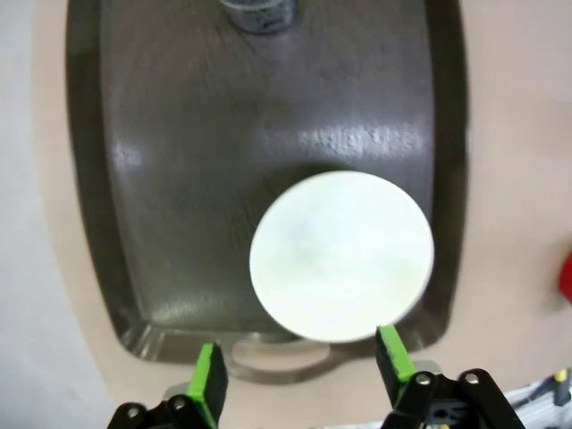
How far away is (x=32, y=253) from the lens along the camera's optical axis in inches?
9.42

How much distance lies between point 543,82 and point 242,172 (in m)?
0.301

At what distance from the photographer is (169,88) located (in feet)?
0.674

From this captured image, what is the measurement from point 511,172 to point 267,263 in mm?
243

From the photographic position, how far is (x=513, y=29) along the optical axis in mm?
199

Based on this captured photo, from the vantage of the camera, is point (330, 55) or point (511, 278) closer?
point (330, 55)

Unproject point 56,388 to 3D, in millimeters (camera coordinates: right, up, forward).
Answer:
(-281, -211, 302)

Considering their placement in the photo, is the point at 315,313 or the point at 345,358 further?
the point at 345,358

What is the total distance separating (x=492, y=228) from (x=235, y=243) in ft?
0.782

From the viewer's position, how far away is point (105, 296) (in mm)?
244

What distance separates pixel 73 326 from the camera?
268 mm

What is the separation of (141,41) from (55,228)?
6.64 inches

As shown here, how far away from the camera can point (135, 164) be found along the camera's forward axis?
22.1 centimetres

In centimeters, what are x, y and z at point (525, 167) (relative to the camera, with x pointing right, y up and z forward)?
(23.9, 5.2, 24.6)

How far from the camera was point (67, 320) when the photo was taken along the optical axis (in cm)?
26.5

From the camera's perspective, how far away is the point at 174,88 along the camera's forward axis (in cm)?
20.6
